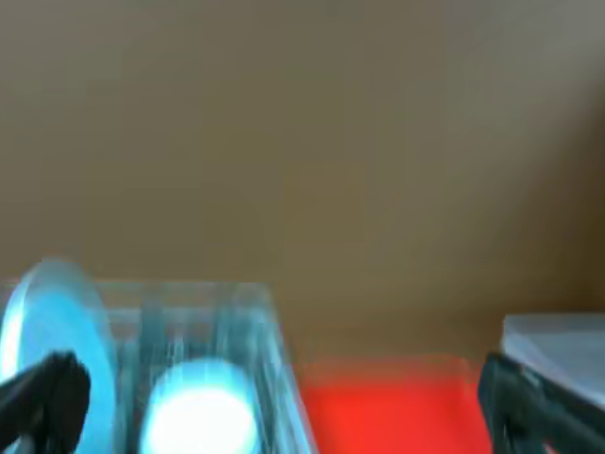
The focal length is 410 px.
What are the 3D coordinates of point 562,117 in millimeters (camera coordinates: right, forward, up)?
(491, 789, 206)

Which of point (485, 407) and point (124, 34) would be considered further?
point (124, 34)

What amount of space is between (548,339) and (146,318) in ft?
1.822

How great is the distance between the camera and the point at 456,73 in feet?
2.267

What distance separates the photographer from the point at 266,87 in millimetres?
607

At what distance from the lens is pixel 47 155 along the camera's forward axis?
0.558m

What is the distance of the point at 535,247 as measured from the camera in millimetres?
891

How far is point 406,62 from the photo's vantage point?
2.158ft

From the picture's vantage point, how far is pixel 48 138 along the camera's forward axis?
55.0cm

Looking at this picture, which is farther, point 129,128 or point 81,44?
point 129,128

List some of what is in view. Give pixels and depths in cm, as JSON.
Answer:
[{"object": "dishwasher rack", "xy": [153, 309], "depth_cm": 51.4}, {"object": "pale bowl", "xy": [201, 406], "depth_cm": 37.1}, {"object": "upright light blue plate", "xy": [51, 334], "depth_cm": 34.4}]

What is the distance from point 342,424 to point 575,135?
717 mm

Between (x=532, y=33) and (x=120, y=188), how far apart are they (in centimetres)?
72.4

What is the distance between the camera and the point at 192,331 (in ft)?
1.696

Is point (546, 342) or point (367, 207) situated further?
point (367, 207)

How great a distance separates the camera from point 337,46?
0.616m

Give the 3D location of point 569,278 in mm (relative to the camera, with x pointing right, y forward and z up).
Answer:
(608, 953, -117)

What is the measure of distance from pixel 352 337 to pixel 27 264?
0.522 meters
